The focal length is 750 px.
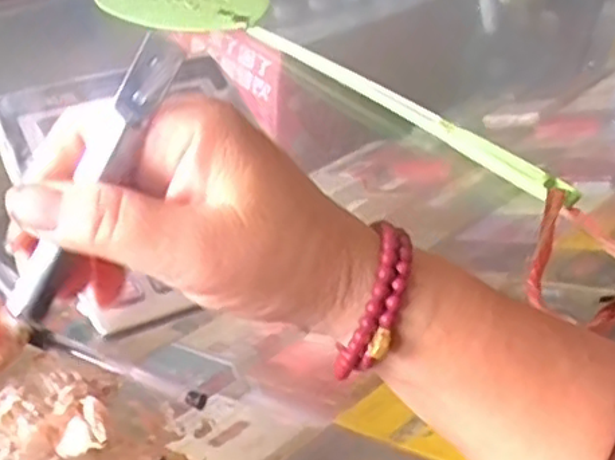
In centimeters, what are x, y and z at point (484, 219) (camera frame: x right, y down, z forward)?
(15.3, -0.9, 64.7)

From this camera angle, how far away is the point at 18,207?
0.240 metres

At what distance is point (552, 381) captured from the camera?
0.265m

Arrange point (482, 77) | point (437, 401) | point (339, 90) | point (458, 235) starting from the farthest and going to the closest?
1. point (482, 77)
2. point (458, 235)
3. point (339, 90)
4. point (437, 401)

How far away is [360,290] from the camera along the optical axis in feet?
0.849

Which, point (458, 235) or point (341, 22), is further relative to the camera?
point (341, 22)

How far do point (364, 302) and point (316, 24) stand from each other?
32.99 inches

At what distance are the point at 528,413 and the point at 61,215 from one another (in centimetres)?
17.4

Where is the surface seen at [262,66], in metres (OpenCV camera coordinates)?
(-0.055, -0.203, 0.943)

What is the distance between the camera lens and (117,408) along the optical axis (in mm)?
338

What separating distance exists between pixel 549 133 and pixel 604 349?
0.623m

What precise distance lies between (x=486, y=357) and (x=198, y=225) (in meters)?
0.113

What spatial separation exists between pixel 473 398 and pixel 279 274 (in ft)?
0.285

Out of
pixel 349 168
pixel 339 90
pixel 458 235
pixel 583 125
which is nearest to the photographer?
pixel 339 90

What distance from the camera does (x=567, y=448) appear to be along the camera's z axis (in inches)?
10.36

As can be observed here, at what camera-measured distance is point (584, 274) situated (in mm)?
501

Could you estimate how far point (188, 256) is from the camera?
23.6cm

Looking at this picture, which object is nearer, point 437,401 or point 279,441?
point 437,401

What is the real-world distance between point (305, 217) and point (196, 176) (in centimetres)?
3.8

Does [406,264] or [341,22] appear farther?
[341,22]

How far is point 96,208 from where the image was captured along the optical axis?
0.236m

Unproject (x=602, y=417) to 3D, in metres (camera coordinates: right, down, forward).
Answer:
(0.105, 0.067, 0.263)

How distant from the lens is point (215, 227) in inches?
9.33
